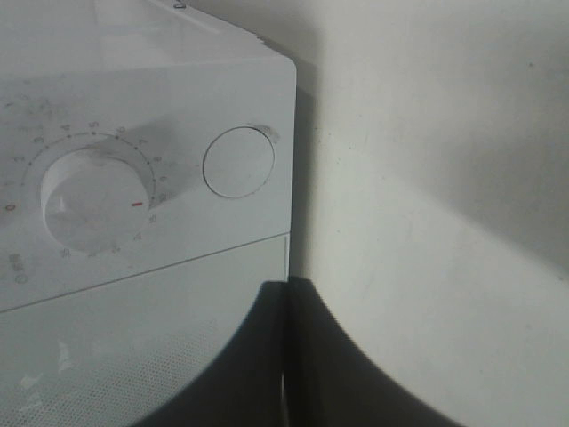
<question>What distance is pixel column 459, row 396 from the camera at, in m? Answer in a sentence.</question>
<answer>From the viewpoint of this photo, pixel column 459, row 396 is 0.173 m away.</answer>
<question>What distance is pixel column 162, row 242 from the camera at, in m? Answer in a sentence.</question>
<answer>From the viewpoint of this photo, pixel column 162, row 242 is 0.205 m away.</answer>
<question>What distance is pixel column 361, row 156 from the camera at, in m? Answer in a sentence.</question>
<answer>From the viewpoint of this photo, pixel column 361, row 156 is 0.198 m away.</answer>
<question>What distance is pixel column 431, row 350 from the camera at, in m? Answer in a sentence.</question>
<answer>From the viewpoint of this photo, pixel column 431, row 350 is 0.182 m away.</answer>
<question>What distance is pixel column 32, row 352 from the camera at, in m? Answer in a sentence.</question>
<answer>From the viewpoint of this photo, pixel column 32, row 352 is 0.200 m away.</answer>
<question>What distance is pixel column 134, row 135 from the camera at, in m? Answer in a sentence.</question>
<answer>From the viewpoint of this photo, pixel column 134, row 135 is 0.176 m away.</answer>
